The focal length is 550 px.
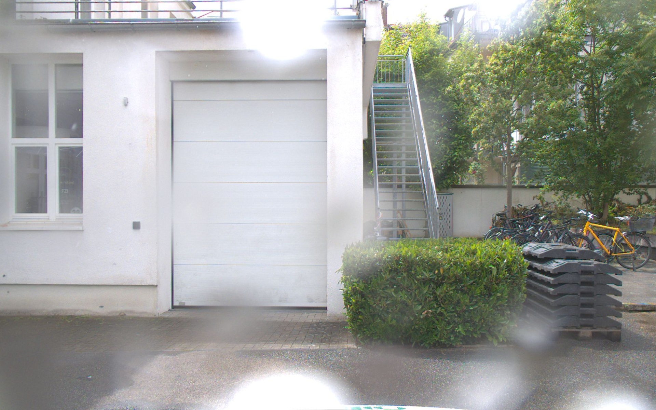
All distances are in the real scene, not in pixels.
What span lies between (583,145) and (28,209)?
13.2 metres

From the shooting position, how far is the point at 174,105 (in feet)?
27.9

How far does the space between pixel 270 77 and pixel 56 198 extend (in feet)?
12.0

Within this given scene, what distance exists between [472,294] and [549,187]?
12306 millimetres

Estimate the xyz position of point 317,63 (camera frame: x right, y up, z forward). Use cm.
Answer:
(-24, 200, 842)

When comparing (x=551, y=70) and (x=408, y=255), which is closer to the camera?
(x=408, y=255)

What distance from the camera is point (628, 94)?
13.7 metres

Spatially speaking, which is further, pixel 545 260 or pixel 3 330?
pixel 3 330

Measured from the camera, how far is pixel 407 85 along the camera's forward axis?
52.3 ft

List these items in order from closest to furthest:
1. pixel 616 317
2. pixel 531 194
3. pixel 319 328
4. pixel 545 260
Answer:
pixel 545 260 → pixel 616 317 → pixel 319 328 → pixel 531 194

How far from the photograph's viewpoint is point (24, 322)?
776 cm

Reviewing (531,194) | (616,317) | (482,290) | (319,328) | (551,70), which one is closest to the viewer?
(482,290)

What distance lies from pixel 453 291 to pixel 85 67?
6.26 m

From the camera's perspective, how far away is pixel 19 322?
7654 millimetres

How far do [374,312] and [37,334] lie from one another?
4941 millimetres

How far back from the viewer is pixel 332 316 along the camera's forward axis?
7786mm

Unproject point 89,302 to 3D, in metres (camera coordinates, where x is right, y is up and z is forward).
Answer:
(-3.50, -1.38, 7.92)

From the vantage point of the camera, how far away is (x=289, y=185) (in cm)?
853

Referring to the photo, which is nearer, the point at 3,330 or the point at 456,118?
the point at 3,330

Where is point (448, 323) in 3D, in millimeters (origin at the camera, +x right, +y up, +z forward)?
(1192, -1209, 5730)

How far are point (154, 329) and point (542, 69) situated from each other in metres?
13.4

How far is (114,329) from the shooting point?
7.70 metres

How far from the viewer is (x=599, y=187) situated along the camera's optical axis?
15.0m
